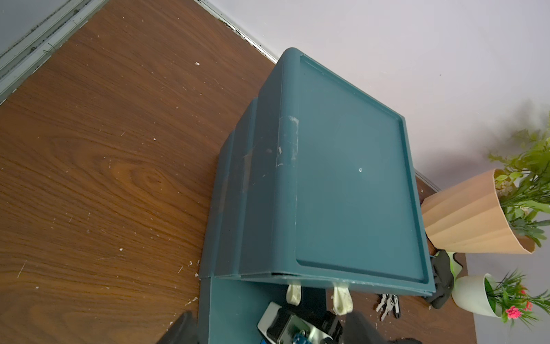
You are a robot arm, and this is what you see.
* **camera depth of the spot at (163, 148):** 0.365 m
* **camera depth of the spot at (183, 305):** 0.305 m
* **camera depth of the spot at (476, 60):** 0.482 m
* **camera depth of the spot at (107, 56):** 0.369 m
